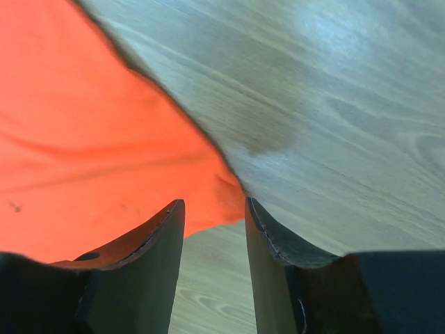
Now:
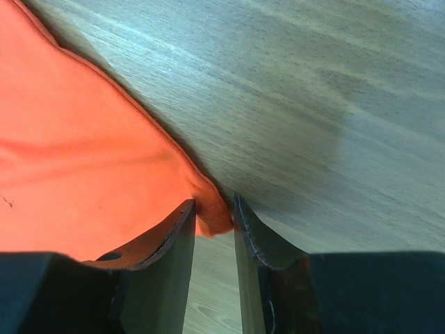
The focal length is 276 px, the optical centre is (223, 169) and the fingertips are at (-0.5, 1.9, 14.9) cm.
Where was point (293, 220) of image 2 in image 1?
[296, 208]
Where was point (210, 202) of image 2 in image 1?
[232, 195]
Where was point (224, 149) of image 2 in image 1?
[250, 152]
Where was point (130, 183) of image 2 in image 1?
[160, 182]
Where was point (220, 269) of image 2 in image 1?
[228, 257]
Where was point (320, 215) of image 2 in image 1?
[317, 202]
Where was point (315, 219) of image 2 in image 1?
[312, 206]
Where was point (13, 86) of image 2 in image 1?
[67, 96]
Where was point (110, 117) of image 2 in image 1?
[158, 125]
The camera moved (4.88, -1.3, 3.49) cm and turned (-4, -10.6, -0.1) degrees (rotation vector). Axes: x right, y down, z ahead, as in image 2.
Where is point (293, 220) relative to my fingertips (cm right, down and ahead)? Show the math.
Match in image 1: (296, 208)
Lens distortion: small
Without the rotation = (296, 208) rotated by (4, 10.6, 0.1) degrees = (353, 191)
Shift in x = 353 - 293 = 60 px
Pixels from centre = 353 - 223 = 130 px
Depth = (focal length × move right - pixels from centre × move ahead) / shift = (276 × 4.88 - 130 × 3.49) / 60 = (1346.88 - 453.7) / 60 = 893.18 / 60 = 14.9 cm
Right of the camera = (x - centre x) × depth / focal length = (293 - 223) × 14.9 / 276 = 3.8 cm
Down from the camera = (y - centre y) × depth / focal length = (220 - 169) × 14.9 / 276 = 2.8 cm
From the fingertips = (right, down, depth) - fingertips = (3.8, 2.8, 14.9) - (-0.5, 1.9, 14.9) = (4.3, 0.9, 0.0) cm
Would closing now pinch that exact spot? maybe
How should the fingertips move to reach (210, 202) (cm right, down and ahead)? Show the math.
Match in image 1: (232, 195)
Lens distortion: small
Without the rotation = (232, 195) rotated by (4, 10.6, 0.1) degrees = (284, 176)
Shift in x = 284 - 210 = 74 px
Pixels from centre = 284 - 223 = 61 px
Depth = (focal length × move right - pixels from centre × move ahead) / shift = (276 × 4.88 - 61 × 3.49) / 74 = (1346.88 - 212.89) / 74 = 1133.99 / 74 = 15.3 cm
Right of the camera = (x - centre x) × depth / focal length = (210 - 223) × 15.3 / 276 = -0.7 cm
Down from the camera = (y - centre y) × depth / focal length = (202 - 169) × 15.3 / 276 = 1.8 cm
From the fingertips = (right, down, depth) - fingertips = (-0.7, 1.8, 15.3) - (-0.5, 1.9, 14.9) = (-0.2, -0.1, 0.4) cm
Would closing now pinch that exact spot? yes
